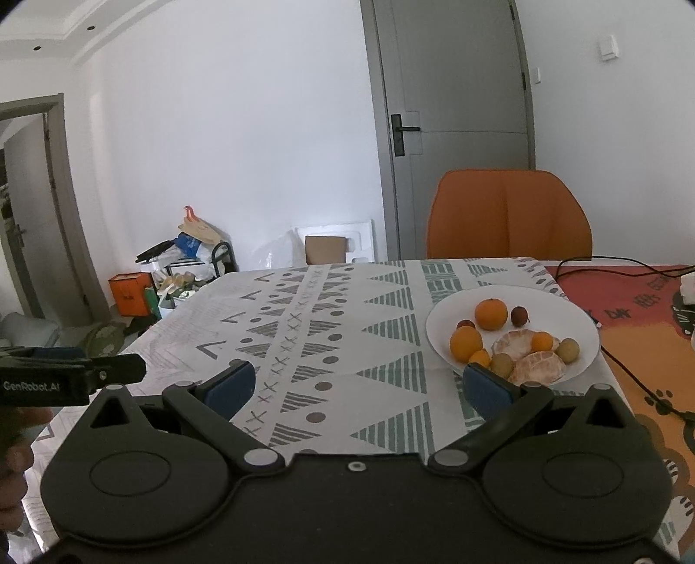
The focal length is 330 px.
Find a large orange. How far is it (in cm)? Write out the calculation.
Pixel: (490, 313)
Opposite edges: (491, 298), (491, 331)
Apparent span = 331 − 298 = 33 px
Actual span ≈ 4.0 cm
Depth = focal length × actual span / apparent span = 330 × 4.0 / 33 = 40.0 cm
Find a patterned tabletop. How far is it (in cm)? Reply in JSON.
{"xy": [347, 347], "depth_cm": 39.7}
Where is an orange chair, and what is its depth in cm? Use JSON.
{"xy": [508, 212], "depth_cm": 81.7}
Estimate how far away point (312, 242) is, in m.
1.881
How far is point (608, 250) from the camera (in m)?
0.933
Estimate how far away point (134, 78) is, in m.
1.565
